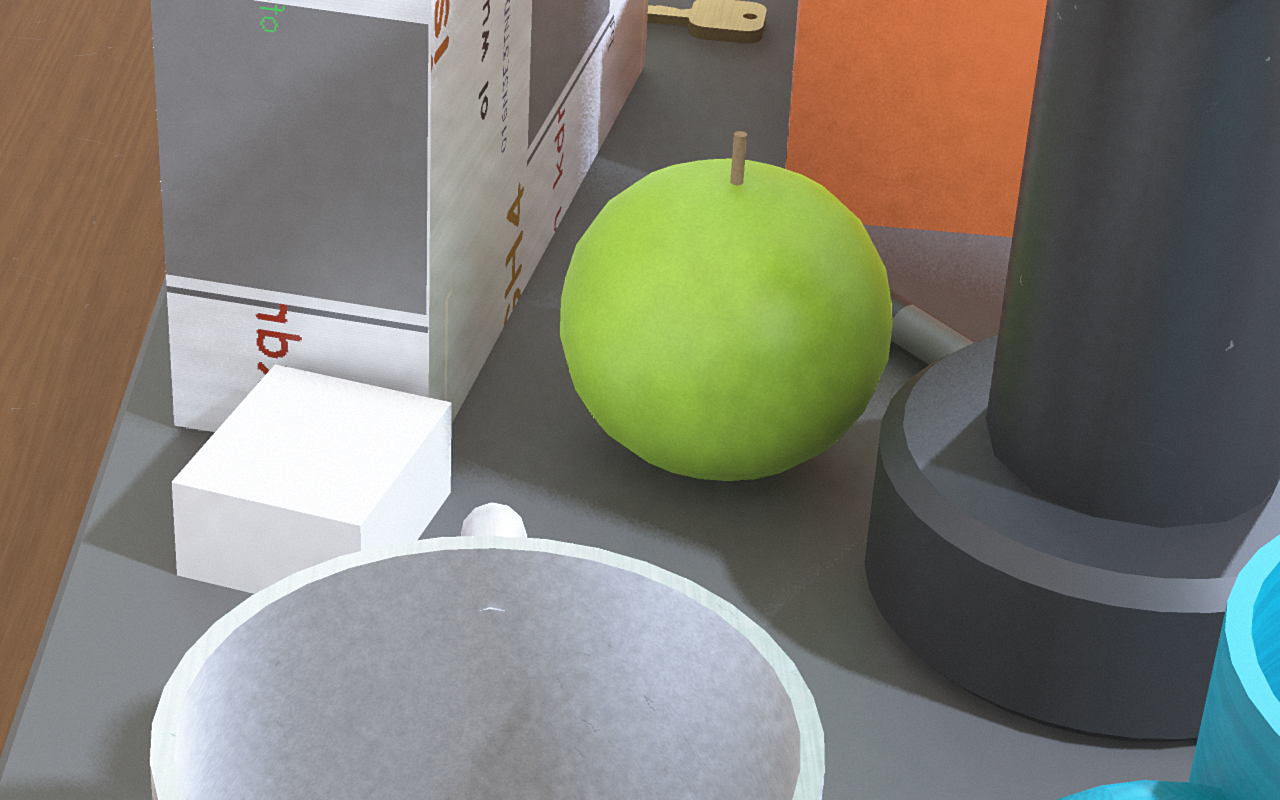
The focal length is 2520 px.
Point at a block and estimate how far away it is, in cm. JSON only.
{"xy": [309, 479], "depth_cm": 45.6}
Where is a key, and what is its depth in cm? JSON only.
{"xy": [716, 20], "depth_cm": 68.5}
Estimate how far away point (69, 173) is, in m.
2.029
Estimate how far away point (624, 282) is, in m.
0.470
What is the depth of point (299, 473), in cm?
45.8
